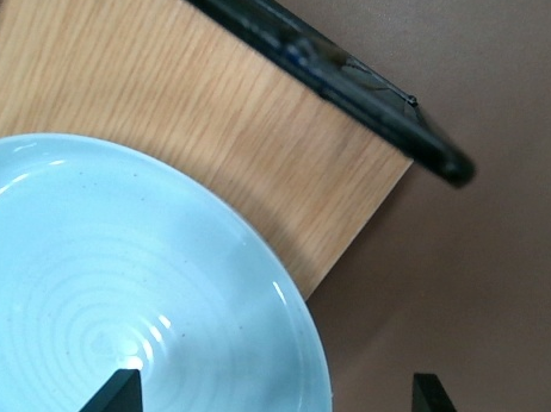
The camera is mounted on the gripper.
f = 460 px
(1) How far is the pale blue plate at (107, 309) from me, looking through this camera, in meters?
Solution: 0.190
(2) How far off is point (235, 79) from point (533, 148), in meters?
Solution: 0.217
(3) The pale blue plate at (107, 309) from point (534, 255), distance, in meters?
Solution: 0.264
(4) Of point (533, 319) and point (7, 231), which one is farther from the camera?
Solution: point (533, 319)
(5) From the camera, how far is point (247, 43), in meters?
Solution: 0.064
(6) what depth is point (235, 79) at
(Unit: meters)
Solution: 0.156
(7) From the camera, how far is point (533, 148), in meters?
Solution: 0.280
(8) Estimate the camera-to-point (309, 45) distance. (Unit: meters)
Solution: 0.060
